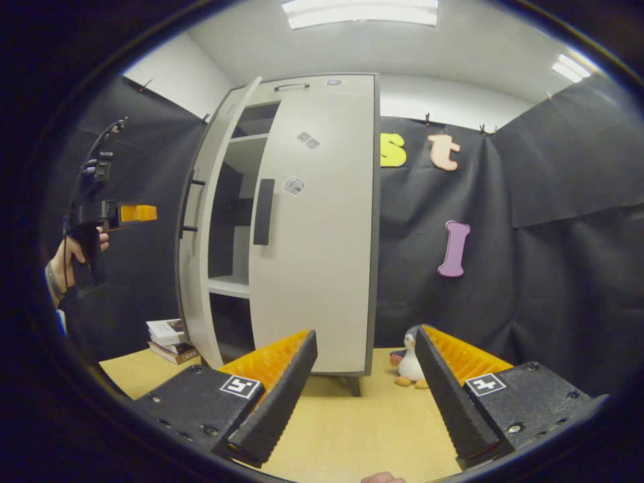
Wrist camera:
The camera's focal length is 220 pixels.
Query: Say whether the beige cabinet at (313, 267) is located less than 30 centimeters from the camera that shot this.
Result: no
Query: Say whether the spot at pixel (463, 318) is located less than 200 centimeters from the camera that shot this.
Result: yes
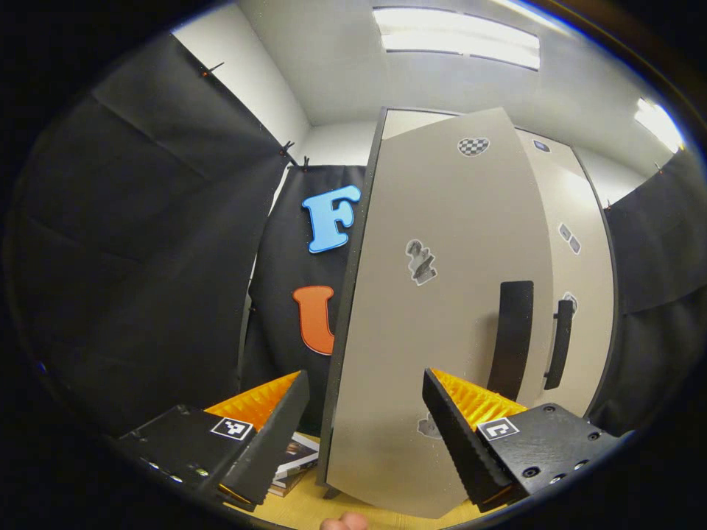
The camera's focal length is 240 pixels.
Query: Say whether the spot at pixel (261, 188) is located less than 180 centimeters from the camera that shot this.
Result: yes
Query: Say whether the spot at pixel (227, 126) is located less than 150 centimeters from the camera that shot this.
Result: yes
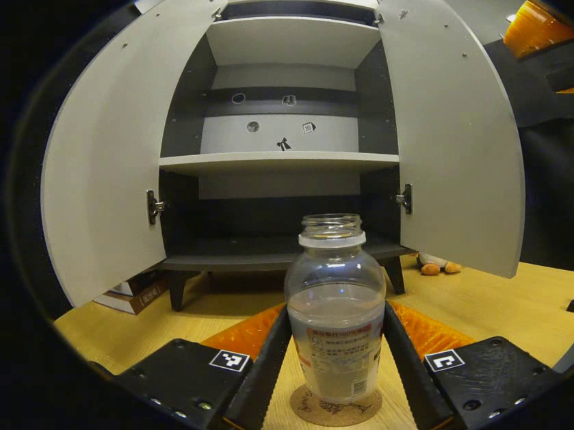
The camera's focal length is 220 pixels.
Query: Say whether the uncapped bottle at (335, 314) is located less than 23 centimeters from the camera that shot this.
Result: yes
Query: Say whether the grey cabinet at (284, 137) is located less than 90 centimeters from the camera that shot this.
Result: yes
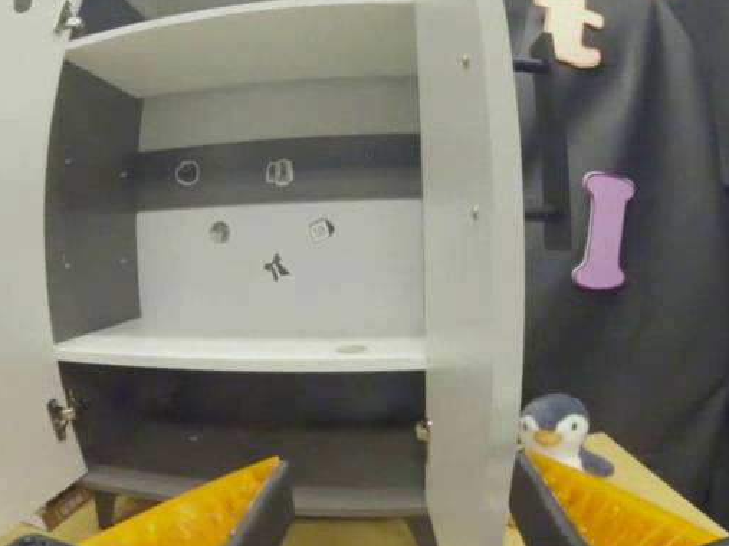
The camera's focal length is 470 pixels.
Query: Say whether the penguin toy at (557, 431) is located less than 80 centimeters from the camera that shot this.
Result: yes
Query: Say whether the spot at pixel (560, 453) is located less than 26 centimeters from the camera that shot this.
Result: no
